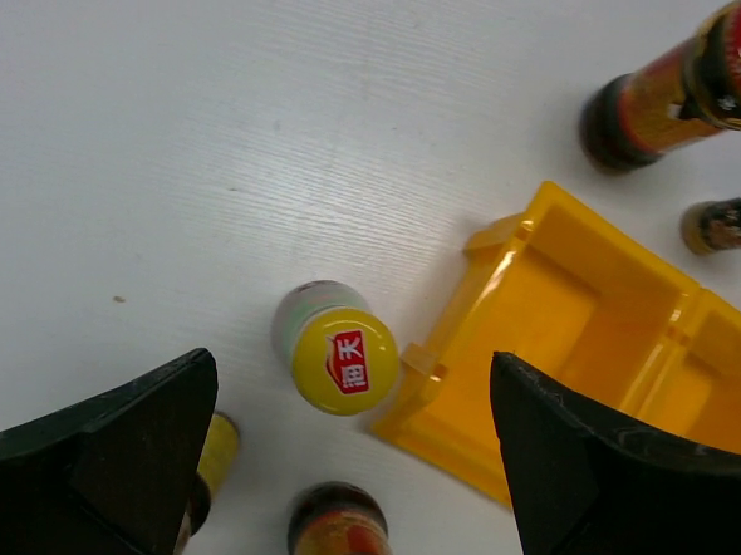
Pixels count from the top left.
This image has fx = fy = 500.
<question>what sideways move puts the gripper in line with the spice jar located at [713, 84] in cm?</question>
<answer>18.0 to the right</answer>
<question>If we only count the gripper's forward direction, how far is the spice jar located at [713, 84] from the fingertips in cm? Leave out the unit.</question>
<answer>16.5</answer>
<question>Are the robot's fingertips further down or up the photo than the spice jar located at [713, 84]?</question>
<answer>down</answer>
